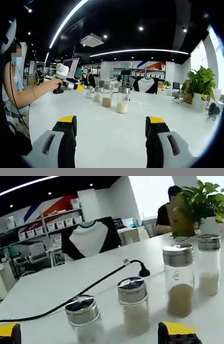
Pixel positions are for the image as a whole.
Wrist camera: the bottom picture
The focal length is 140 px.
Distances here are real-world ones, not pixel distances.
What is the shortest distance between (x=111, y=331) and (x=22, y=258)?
457.6 cm

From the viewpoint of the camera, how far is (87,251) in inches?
42.37

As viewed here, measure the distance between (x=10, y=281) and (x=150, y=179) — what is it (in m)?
4.560

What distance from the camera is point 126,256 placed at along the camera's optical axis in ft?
2.400

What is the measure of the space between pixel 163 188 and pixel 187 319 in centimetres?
344.9

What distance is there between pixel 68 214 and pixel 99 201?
1.310m

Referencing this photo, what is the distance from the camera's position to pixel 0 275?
2610 millimetres

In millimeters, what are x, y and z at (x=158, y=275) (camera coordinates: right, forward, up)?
(146, 424, -48)

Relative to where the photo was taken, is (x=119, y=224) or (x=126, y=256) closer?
(x=126, y=256)

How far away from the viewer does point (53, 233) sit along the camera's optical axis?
451.9 cm

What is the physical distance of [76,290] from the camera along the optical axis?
0.446 metres

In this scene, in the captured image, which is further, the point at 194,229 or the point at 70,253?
the point at 70,253

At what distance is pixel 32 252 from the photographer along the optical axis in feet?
12.320

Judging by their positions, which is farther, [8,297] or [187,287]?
[8,297]

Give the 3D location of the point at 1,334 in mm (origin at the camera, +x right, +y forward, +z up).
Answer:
(-75, 65, -54)

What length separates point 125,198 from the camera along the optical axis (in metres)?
4.535

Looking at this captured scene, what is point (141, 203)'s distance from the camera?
392.3cm
